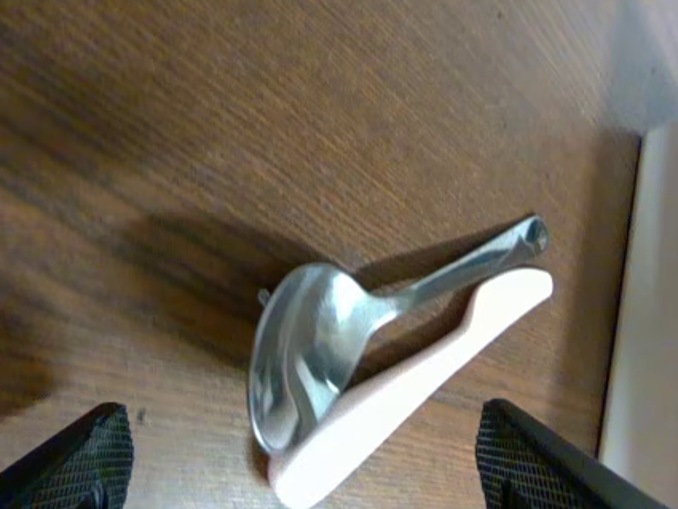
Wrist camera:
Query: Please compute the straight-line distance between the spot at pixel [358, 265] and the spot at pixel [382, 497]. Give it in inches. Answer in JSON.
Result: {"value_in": 3.0}
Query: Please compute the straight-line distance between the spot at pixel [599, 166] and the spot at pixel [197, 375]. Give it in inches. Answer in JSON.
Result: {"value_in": 10.4}
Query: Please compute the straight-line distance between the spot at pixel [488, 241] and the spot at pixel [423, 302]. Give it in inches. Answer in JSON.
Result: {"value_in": 1.9}
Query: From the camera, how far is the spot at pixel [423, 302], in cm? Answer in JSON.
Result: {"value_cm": 18.0}
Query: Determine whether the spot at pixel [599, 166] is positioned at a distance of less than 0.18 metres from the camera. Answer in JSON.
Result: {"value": false}
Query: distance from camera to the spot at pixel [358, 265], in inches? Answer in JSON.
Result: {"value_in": 6.3}
